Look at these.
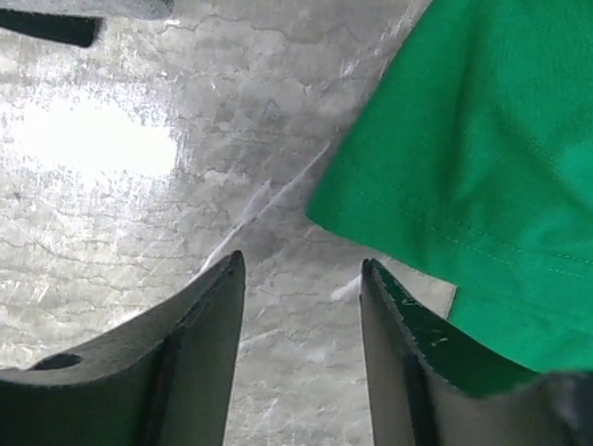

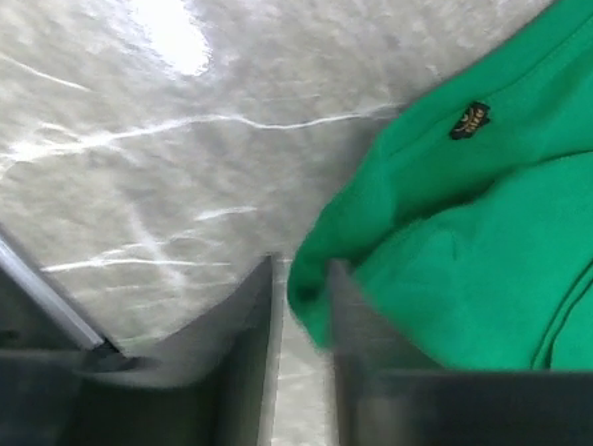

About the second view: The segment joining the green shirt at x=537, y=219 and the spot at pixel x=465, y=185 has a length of 39 mm.
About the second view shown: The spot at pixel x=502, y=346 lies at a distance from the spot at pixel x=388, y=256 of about 88 mm.
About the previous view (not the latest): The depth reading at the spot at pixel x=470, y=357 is 79 mm.
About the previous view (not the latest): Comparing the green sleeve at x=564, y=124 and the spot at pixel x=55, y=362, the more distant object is the green sleeve at x=564, y=124.
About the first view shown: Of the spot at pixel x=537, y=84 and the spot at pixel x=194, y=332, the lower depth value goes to the spot at pixel x=194, y=332.
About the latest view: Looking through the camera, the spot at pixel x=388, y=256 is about 232 mm away.
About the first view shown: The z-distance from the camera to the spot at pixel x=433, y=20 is 142 mm.
